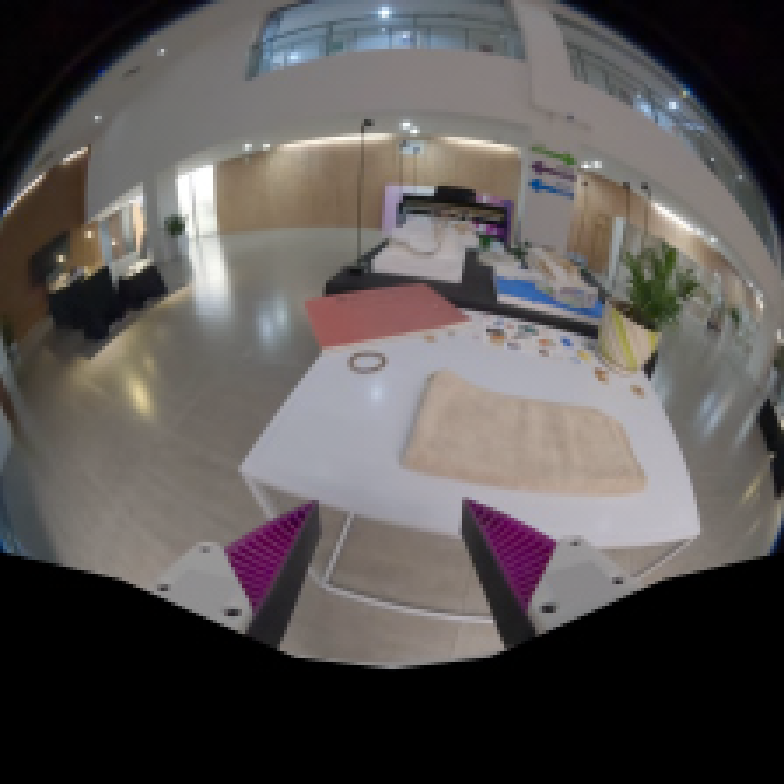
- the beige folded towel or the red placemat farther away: the red placemat
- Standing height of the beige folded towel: 0.031 metres
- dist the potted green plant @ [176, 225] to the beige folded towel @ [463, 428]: 5.929 metres
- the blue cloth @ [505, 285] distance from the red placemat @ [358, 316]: 0.571 metres
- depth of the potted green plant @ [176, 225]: 3.743 metres
